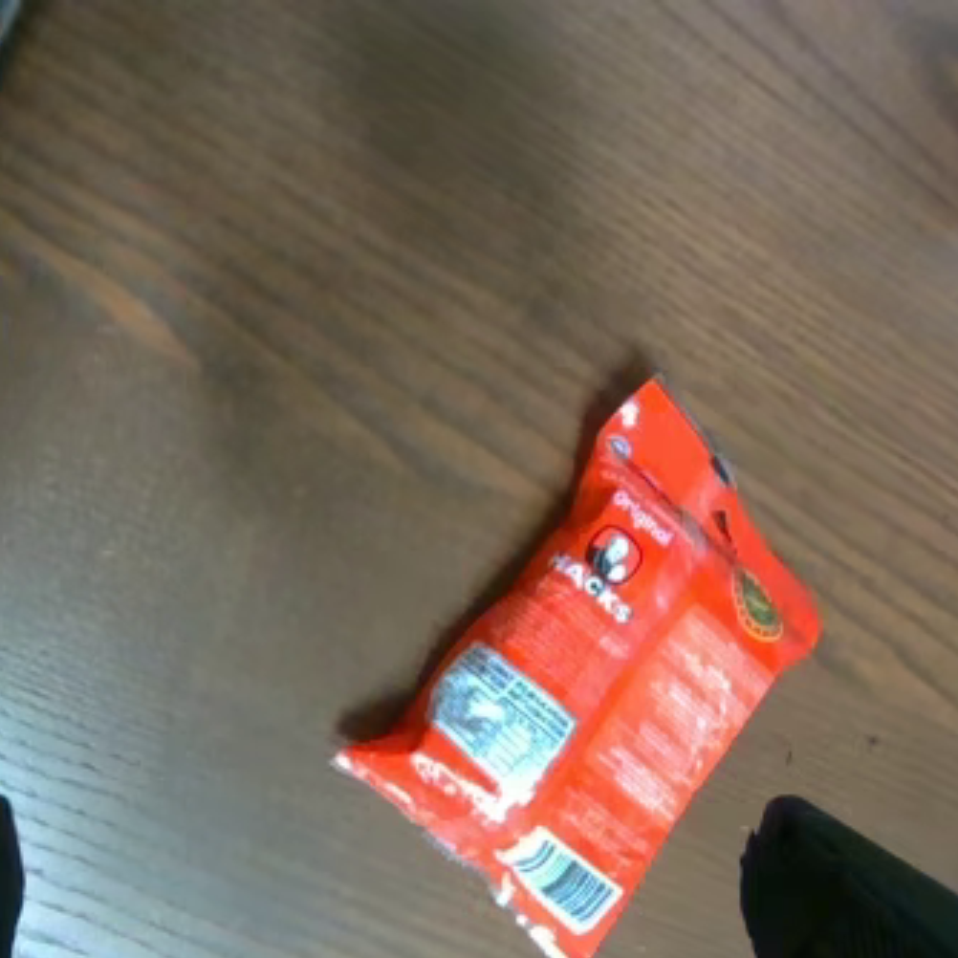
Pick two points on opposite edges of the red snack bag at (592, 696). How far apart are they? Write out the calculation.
Actual span ≈ 15.6 cm
Edges: (463, 858), (741, 512)
Apparent span = √((741 - 463)² + (858 - 512)²) = 444 px
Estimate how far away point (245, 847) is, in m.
0.301
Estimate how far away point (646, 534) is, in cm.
30.0
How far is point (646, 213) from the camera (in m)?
0.340
